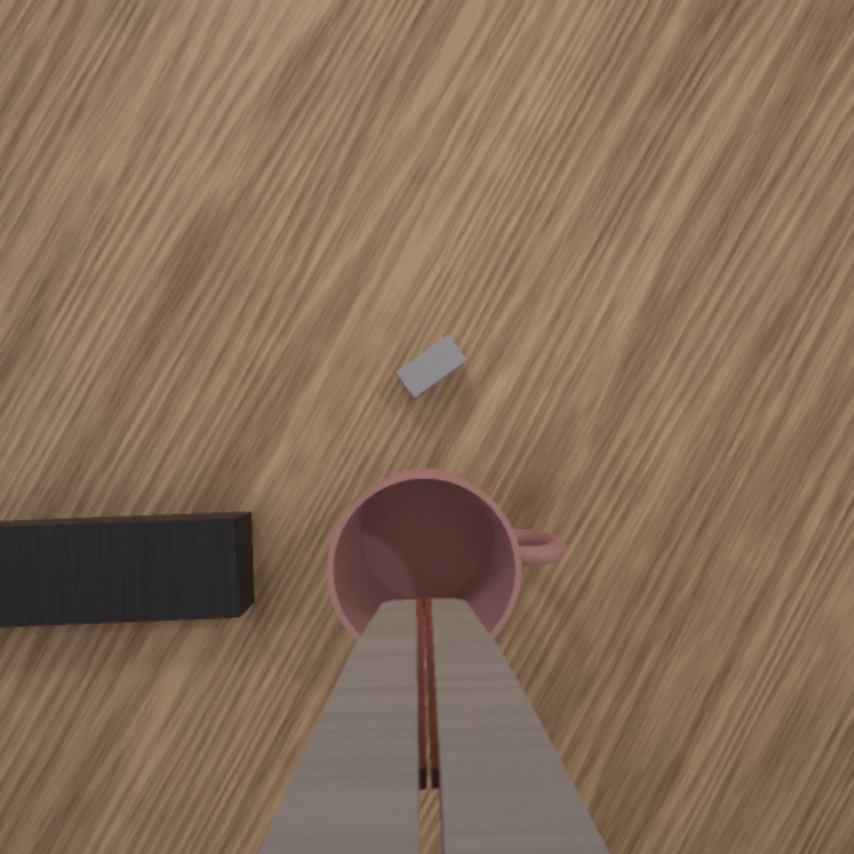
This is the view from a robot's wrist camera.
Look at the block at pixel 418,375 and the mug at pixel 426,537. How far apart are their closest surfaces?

4.3 cm.

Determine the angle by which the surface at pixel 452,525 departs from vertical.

90°.

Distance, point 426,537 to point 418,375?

10.2 cm.

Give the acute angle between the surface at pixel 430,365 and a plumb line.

90°.

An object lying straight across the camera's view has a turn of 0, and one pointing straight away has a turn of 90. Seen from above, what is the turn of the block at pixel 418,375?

36°.

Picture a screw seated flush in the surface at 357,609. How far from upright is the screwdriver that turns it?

89°.

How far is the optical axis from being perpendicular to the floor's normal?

89°.

